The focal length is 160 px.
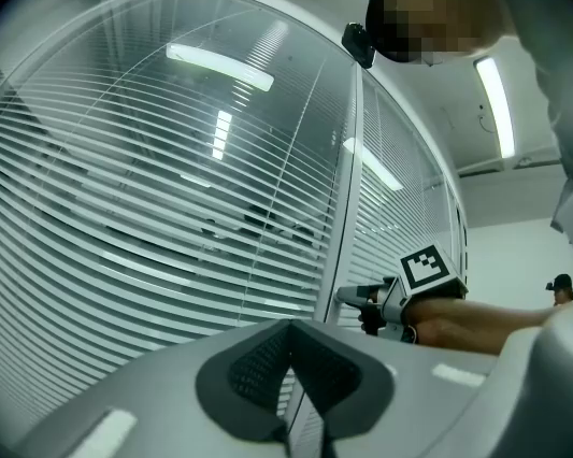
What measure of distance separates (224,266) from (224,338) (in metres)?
0.191

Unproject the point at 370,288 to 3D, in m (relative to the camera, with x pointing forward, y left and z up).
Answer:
(0.226, -0.132, -0.093)

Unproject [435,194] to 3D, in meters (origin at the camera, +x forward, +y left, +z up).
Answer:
(0.907, -1.066, 0.277)

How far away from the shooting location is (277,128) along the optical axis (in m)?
0.347

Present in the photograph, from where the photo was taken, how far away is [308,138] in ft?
1.261

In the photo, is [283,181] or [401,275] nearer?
[401,275]

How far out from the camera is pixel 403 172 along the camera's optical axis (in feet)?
2.071

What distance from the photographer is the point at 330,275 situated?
32.6 cm

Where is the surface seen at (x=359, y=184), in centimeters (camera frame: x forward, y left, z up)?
(41.0, -19.5, 12.3)

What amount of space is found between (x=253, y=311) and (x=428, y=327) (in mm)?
258

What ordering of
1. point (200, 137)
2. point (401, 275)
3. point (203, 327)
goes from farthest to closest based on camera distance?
point (200, 137)
point (203, 327)
point (401, 275)

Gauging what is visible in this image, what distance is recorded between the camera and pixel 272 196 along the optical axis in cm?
31.2

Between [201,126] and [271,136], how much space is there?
5.68 inches

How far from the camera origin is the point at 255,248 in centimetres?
28.1

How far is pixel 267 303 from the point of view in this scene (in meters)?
0.267

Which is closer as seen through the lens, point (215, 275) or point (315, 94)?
point (215, 275)

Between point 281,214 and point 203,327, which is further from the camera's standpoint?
point 281,214

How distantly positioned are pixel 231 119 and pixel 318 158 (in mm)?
217

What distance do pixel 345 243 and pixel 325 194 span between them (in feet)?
0.406

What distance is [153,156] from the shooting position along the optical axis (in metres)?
0.221

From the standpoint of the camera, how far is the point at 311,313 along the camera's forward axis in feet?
0.990

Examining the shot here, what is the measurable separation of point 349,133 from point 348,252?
0.386m

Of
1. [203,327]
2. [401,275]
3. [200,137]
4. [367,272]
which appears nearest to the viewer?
[401,275]
